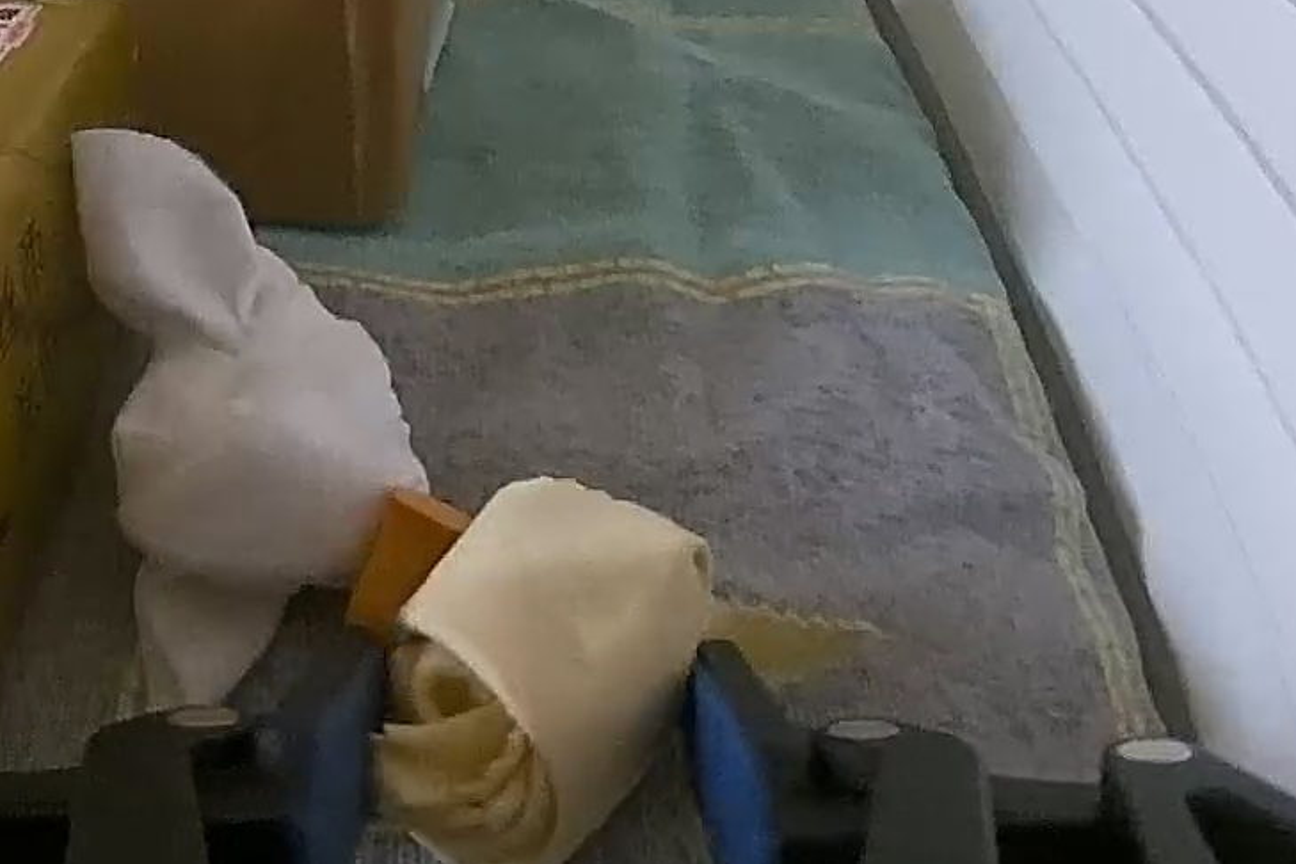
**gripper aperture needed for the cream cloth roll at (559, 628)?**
3.1 cm

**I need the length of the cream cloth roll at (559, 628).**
4.4 cm

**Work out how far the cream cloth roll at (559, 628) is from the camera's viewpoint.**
13.6 cm

